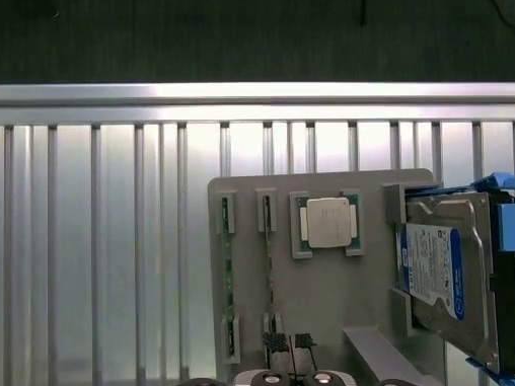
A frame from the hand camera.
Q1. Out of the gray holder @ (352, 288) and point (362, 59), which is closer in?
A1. gray holder @ (352, 288)

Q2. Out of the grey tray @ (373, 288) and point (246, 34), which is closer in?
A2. grey tray @ (373, 288)

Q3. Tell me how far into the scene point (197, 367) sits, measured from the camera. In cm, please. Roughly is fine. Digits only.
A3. 36

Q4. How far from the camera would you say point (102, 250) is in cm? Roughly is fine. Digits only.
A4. 36

